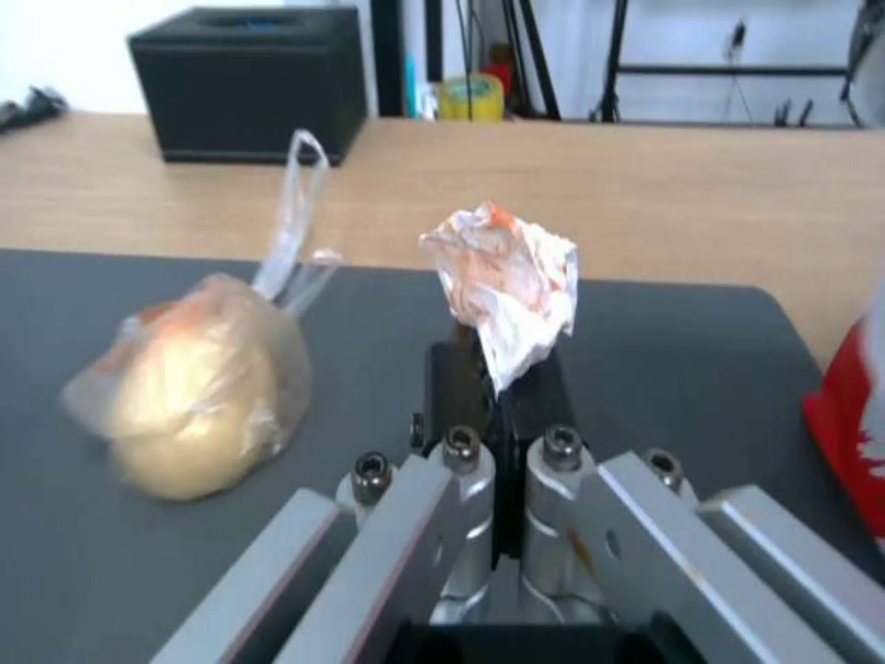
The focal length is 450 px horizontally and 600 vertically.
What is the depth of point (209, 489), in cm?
20.3
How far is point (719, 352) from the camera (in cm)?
27.2
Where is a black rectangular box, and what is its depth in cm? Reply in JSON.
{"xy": [250, 83], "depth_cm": 42.6}
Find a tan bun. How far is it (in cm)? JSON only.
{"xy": [194, 396], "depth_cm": 19.5}
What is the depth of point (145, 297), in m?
0.308
